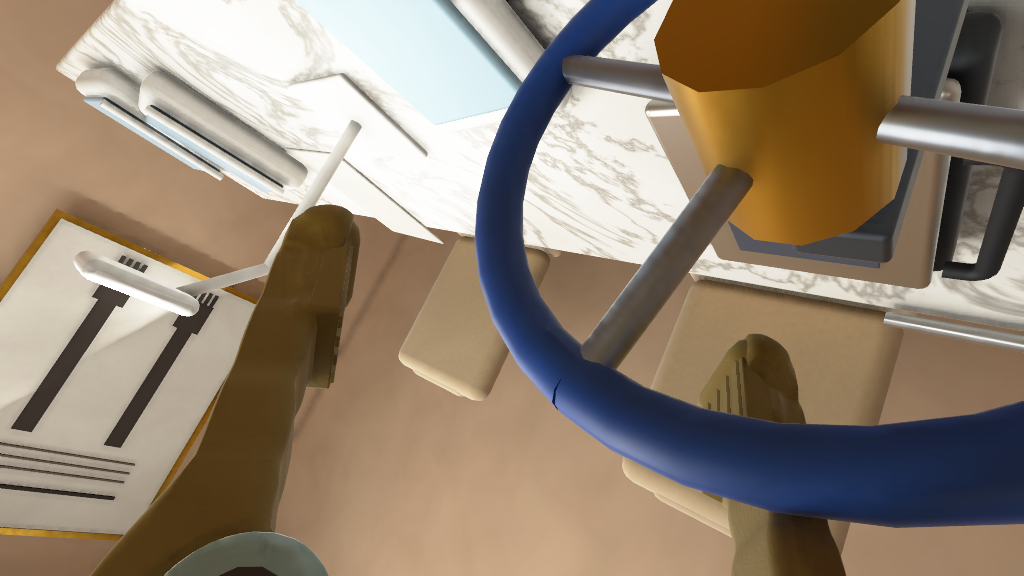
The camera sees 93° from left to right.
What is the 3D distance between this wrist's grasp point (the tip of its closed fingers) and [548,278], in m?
2.360

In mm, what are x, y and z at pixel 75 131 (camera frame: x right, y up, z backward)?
(-1864, 668, -2086)

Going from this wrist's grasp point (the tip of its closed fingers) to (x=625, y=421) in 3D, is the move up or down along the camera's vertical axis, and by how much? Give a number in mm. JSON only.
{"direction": "down", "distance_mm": 21}

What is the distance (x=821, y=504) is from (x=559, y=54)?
157 millimetres

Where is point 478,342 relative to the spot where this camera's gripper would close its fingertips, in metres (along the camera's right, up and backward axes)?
(-0.123, -0.180, -1.541)

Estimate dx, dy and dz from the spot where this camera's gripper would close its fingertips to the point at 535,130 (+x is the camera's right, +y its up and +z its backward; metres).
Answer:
(0.001, 0.063, -0.038)

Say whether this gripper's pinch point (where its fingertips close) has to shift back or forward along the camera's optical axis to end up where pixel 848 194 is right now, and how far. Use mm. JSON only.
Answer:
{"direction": "back", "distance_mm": 18}

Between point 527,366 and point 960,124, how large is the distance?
0.102 m

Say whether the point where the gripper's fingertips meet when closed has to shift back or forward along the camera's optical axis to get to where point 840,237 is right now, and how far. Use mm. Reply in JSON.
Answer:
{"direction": "forward", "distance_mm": 59}

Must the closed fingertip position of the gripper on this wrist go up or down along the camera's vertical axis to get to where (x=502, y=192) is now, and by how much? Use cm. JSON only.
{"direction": "up", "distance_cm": 3.8}

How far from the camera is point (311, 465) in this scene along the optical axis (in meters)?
2.867

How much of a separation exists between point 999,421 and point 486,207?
12.6cm

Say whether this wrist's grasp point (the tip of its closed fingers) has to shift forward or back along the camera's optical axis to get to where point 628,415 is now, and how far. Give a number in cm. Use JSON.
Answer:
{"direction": "back", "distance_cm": 3.4}

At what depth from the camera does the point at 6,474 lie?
2078mm

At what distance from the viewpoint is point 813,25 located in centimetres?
9.2

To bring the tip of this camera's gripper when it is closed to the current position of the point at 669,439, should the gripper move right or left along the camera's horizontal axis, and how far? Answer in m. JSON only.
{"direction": "right", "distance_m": 0.023}

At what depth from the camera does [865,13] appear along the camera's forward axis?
0.087m

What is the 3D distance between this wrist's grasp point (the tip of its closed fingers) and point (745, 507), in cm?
6.6

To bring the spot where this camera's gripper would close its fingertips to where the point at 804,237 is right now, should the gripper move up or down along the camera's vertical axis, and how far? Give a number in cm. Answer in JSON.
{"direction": "up", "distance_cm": 2.1}

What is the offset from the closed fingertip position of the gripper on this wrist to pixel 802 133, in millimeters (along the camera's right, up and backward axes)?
(52, 39, 34)
